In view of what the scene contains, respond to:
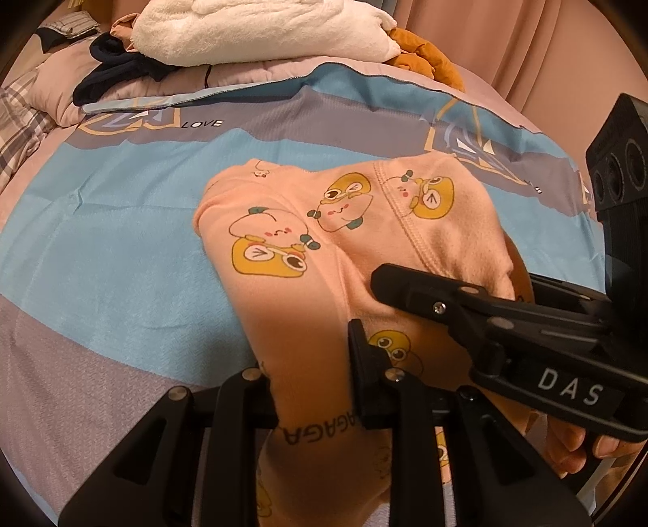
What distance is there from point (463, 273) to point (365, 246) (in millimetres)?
51

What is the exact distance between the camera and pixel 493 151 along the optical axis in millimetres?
382

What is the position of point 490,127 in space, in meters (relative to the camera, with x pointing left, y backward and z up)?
(-0.322, -0.347, 0.266)

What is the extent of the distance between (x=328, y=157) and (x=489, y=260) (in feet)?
0.67

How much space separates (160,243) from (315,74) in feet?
1.09

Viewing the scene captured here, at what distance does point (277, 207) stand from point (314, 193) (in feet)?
0.11

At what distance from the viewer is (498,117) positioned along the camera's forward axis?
0.33 meters

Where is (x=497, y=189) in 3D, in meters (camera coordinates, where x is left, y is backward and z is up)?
(-0.255, -0.290, 0.109)

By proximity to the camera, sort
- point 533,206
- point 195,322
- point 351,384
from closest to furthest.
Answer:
point 351,384 → point 195,322 → point 533,206

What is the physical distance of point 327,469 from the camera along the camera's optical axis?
0.07 metres

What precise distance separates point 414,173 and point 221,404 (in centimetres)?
14.8

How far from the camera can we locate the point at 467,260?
0.10 m

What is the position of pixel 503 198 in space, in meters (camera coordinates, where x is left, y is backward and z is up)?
(-0.259, -0.281, 0.095)

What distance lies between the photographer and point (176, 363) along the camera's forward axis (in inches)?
4.38

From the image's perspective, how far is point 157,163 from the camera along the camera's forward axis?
204mm

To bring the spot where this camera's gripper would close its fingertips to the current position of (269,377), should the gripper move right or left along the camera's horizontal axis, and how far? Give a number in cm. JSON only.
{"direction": "left", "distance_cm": 1.9}

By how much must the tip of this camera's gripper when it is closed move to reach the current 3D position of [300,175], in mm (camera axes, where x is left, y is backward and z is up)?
(16, -33, 96)

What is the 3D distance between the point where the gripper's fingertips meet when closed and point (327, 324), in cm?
3.6

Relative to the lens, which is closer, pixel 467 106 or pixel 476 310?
pixel 476 310

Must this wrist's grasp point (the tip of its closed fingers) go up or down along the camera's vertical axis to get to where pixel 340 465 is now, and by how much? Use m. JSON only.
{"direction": "down", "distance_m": 0.037}

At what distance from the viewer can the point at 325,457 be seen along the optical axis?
6.6cm

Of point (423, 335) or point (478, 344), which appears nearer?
point (478, 344)

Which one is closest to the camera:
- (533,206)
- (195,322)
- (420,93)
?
(195,322)

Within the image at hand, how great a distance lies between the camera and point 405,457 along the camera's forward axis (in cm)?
4.4

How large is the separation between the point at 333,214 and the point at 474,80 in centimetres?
107.9

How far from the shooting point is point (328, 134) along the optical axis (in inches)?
10.84

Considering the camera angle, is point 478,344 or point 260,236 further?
point 260,236
